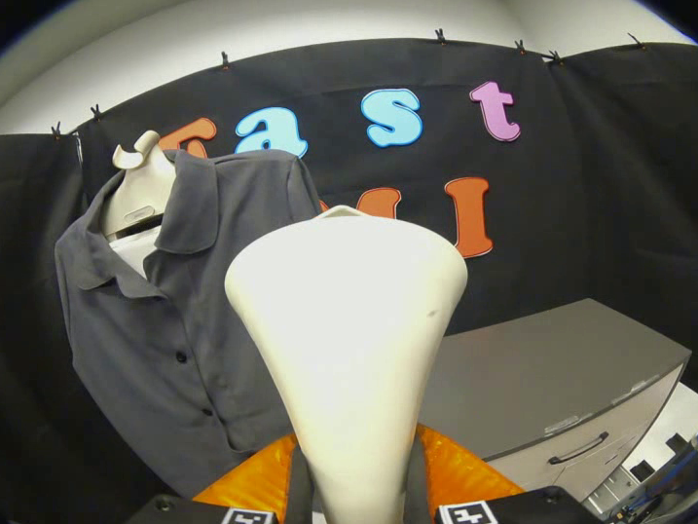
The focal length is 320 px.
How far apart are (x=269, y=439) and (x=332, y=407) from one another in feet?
1.300

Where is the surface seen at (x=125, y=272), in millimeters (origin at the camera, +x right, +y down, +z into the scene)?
(-289, 5, 340)

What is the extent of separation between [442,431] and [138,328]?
0.450 m

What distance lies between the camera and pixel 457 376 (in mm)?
477

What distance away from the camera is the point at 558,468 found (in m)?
0.308

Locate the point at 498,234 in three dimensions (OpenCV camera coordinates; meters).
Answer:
(0.572, -0.136, 1.131)

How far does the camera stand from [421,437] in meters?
0.110

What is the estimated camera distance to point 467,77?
978mm

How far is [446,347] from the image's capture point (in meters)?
0.570

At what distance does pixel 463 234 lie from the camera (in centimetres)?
112.6

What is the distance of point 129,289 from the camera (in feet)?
1.080

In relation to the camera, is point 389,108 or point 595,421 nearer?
point 595,421

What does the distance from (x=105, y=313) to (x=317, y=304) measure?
427 mm

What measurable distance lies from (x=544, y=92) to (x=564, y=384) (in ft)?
4.349

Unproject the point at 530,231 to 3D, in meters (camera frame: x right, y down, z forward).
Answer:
(0.719, -0.161, 1.130)

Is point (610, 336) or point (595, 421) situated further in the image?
point (610, 336)

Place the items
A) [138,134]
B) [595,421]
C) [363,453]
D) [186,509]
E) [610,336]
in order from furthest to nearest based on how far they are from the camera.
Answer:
[138,134]
[610,336]
[595,421]
[363,453]
[186,509]

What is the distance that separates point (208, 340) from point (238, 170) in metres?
0.251

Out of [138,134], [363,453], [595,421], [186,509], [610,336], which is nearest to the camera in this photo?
[186,509]

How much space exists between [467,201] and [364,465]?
114.4cm

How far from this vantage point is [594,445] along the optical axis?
0.297m

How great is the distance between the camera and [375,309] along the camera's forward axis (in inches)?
4.23

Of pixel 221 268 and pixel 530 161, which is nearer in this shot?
pixel 221 268
